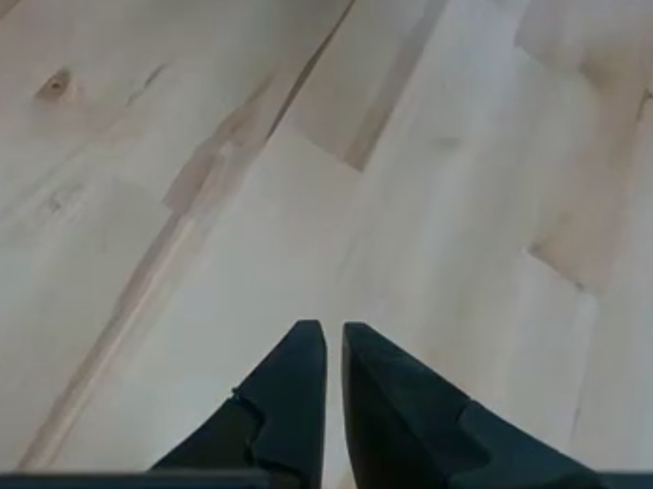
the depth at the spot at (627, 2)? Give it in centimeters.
about 44.1 centimeters
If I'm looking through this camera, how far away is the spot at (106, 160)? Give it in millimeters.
about 236 millimeters
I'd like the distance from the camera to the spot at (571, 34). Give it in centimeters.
about 39.7 centimeters
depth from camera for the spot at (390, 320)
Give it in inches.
about 10.4 inches
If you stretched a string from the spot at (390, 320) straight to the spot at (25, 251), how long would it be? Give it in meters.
about 0.148 meters
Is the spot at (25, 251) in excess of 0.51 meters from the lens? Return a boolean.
false
